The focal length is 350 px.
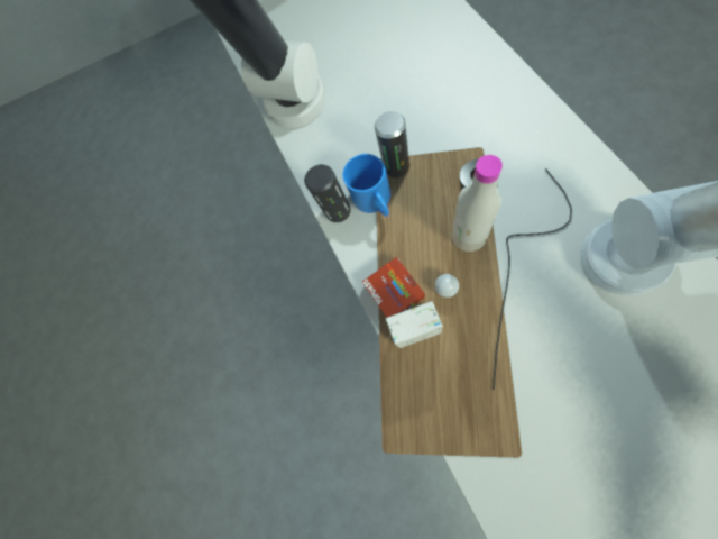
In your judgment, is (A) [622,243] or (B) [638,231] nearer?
(B) [638,231]

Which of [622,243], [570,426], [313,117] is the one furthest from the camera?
[313,117]

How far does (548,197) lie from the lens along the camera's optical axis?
0.631 meters

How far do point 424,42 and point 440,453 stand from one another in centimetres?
82.9

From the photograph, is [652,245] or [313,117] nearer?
[652,245]

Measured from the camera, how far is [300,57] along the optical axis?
2.192 feet

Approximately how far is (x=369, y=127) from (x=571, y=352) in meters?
0.569

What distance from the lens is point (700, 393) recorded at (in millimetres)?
509

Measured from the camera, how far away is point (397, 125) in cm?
57.5

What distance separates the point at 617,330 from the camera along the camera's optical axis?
21.71 inches

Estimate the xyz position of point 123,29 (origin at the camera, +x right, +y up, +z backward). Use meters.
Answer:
(-1.447, 1.475, -2.154)

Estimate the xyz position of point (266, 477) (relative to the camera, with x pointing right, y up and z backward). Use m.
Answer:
(-0.360, -0.810, -1.362)

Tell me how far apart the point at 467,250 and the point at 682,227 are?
0.290 meters

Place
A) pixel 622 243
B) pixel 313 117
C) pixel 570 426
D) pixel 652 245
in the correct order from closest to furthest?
1. pixel 652 245
2. pixel 622 243
3. pixel 570 426
4. pixel 313 117

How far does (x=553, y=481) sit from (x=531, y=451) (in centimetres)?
4.6

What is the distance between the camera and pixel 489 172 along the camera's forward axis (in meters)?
0.417

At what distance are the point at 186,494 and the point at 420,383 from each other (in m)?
1.343

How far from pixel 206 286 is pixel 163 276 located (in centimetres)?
25.3

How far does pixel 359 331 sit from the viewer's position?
1.450m

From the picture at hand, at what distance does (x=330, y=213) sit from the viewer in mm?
654

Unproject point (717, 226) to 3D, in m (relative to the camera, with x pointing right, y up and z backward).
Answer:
(0.359, 0.043, -0.350)

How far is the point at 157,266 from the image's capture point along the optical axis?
173.3 centimetres

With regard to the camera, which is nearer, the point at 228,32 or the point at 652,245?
the point at 652,245
